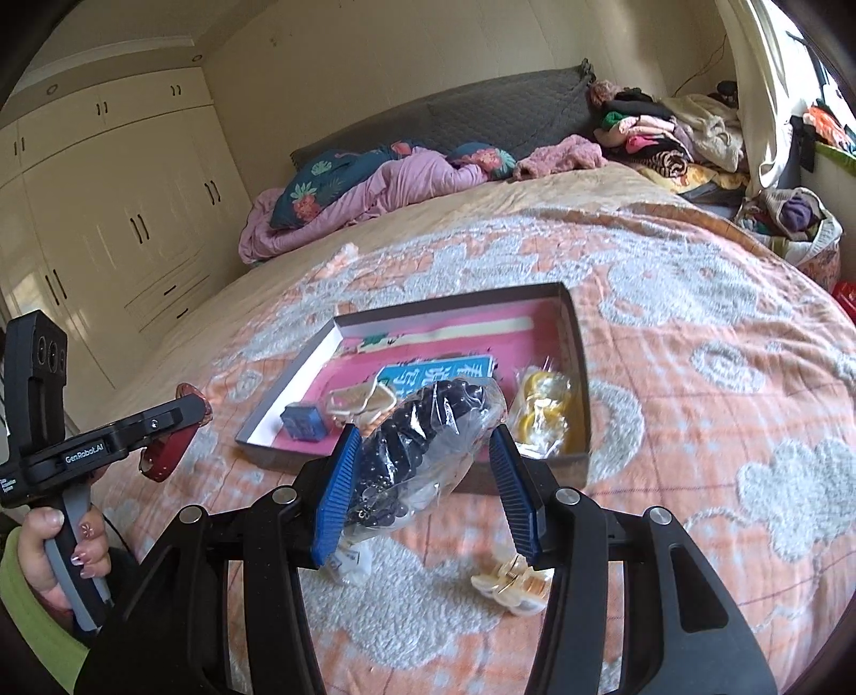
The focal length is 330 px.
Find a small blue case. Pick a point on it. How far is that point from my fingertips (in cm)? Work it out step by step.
Where the fingertips would meet: pixel (428, 441), depth ≈ 12.9 cm
Small blue case: pixel (303, 423), depth ≈ 28.7 cm
Ahead = object depth − fingertip depth = 28.7 − 12.9 = 15.8 cm
Right of the fingertips ≈ -11.5 cm
Down from the fingertips ≈ 3.0 cm
Total distance = √(ahead² + right² + down²) = √(15.8² + (-11.5)² + 3.0²) = 19.8 cm
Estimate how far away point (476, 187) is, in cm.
131.6
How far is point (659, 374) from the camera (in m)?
0.221
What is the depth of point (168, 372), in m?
0.681
